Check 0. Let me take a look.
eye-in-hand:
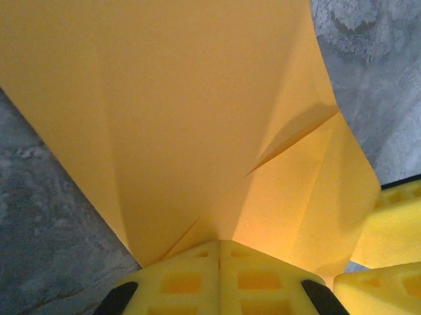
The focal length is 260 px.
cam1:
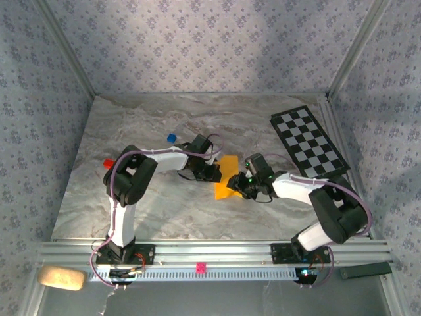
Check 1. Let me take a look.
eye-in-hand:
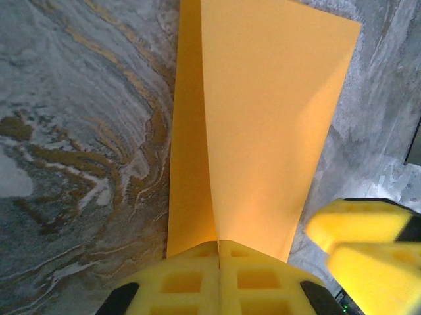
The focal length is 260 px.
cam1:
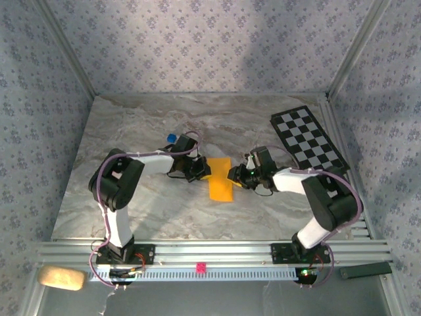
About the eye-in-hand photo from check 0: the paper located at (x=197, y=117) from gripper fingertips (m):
0.050
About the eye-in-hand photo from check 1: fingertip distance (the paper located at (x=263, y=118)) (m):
0.054
